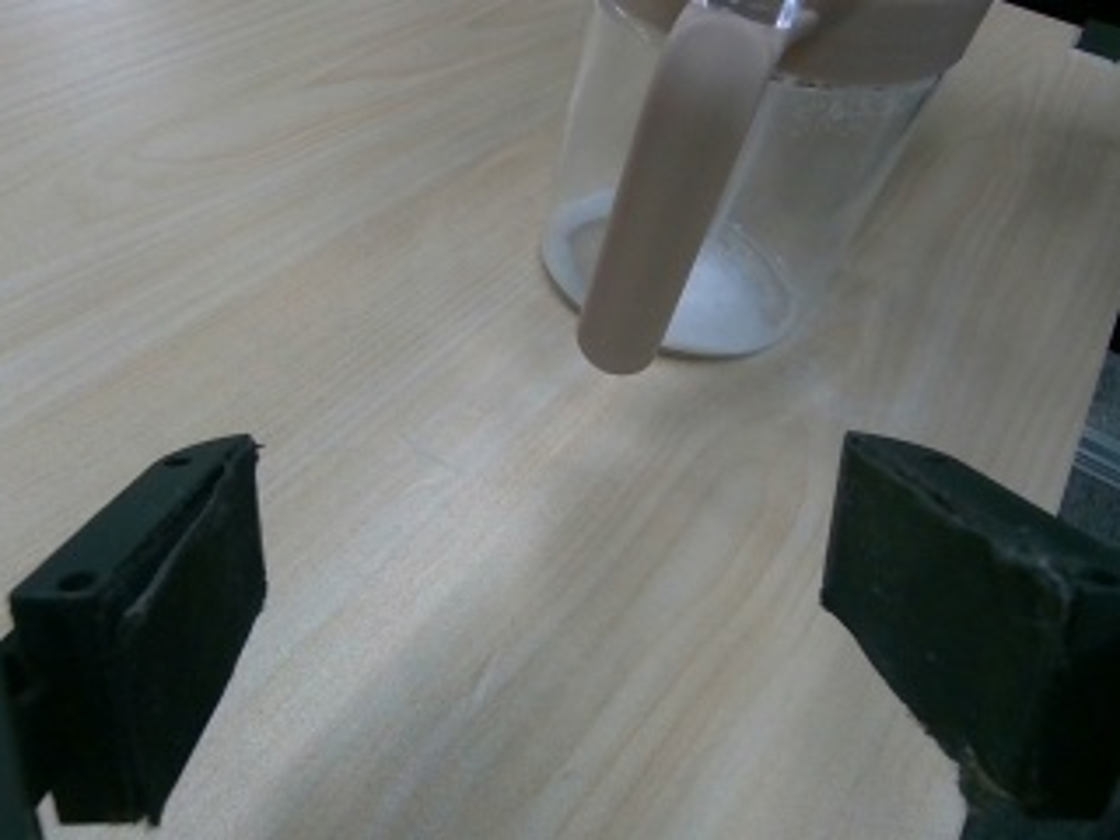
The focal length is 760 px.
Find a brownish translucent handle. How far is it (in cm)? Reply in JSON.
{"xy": [719, 54], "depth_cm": 12.0}
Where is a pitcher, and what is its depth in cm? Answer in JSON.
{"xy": [747, 103], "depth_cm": 12.2}
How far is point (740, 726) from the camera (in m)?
0.139
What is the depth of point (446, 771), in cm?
12.7
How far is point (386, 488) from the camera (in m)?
0.163
